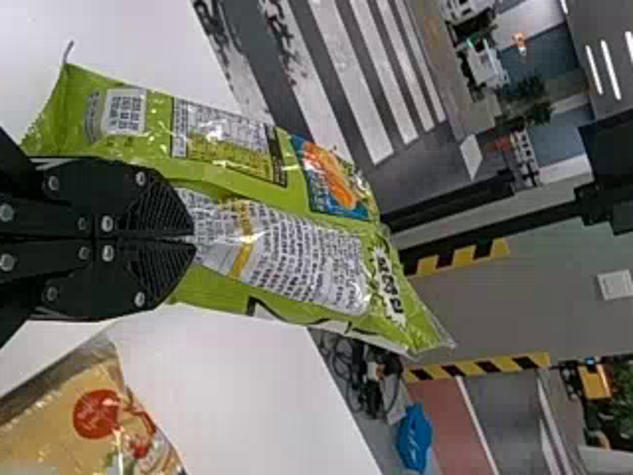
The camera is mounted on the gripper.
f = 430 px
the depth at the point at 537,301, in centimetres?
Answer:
about 201.7 centimetres
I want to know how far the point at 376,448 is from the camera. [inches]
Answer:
about 80.2 inches
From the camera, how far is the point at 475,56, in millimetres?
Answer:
about 8008 millimetres
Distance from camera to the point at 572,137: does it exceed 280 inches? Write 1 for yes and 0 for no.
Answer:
1
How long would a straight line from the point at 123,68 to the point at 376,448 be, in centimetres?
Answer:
about 205.1 centimetres
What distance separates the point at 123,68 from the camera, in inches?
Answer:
about 16.6 inches
